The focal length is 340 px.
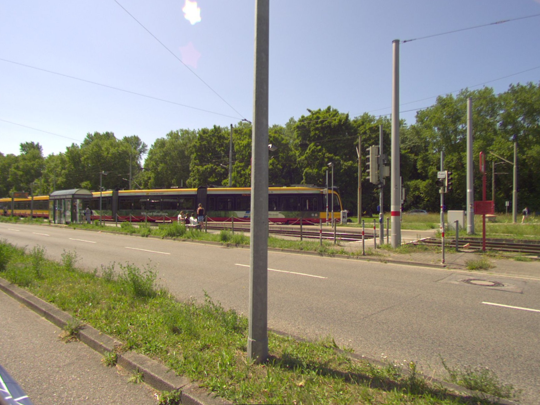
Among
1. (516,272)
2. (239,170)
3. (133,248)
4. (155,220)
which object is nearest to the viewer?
(516,272)

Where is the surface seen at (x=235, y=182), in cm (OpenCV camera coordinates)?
(-541, -299, 5177)

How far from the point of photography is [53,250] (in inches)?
485

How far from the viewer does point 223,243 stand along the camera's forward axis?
14.8m

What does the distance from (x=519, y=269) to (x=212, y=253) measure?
9175 millimetres

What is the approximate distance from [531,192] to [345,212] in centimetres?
5280

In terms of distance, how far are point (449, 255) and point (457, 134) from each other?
2636 inches

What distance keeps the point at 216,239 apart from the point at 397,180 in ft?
125

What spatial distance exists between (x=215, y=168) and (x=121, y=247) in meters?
42.2

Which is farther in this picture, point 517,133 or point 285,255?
point 517,133

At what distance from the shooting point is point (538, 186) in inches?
2338

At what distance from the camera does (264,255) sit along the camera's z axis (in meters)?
12.1

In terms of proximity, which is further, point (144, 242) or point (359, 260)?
point (144, 242)

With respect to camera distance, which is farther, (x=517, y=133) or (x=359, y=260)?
(x=517, y=133)

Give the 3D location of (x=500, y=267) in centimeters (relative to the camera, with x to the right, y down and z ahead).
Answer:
(604, 166, 903)

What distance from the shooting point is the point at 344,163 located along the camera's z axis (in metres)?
46.7

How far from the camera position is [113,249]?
42.5ft

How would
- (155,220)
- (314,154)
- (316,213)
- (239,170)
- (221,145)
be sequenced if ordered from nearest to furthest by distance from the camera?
1. (316,213)
2. (155,220)
3. (314,154)
4. (239,170)
5. (221,145)

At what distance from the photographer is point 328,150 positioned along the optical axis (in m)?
47.7

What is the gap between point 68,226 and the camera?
26.6m

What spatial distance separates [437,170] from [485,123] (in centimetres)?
5121

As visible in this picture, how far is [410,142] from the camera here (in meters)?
67.3

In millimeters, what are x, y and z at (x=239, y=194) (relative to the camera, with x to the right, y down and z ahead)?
(-2828, -674, 30533)
